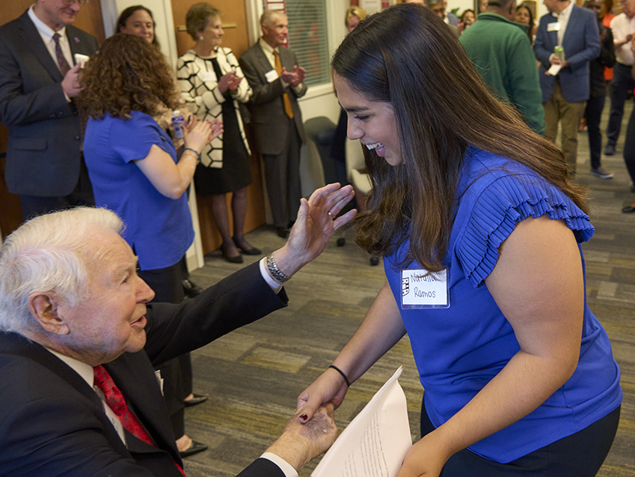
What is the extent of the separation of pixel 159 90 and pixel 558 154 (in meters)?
1.76

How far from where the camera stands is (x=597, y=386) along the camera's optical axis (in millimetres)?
1154

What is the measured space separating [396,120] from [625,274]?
3.57 m

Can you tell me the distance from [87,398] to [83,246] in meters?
0.26

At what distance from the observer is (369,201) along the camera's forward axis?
1366 millimetres

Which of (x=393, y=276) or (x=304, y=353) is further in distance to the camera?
(x=304, y=353)

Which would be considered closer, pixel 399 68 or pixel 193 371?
pixel 399 68

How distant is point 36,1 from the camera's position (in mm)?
3381

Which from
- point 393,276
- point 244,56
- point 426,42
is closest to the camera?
point 426,42

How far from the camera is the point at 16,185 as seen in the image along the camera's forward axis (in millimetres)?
3175

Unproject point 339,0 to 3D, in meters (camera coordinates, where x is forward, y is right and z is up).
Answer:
(5.86, 0.20, 2.14)

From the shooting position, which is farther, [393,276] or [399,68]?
[393,276]

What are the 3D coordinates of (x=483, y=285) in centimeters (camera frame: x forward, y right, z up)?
(106, 27, -8)

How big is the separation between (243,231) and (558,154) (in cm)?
405

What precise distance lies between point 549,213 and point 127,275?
763 millimetres

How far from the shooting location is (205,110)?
4.42m

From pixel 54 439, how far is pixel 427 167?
27.6 inches

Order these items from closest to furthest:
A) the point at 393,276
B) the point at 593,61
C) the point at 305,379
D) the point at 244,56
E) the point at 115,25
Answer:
the point at 393,276 → the point at 305,379 → the point at 115,25 → the point at 244,56 → the point at 593,61

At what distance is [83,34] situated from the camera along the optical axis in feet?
11.3

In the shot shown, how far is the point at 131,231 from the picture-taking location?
8.30ft

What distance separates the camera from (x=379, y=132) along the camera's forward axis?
1097 millimetres

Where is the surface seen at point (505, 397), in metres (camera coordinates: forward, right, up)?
(1.03, 0.30, -0.25)

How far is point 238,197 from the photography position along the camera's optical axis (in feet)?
15.9
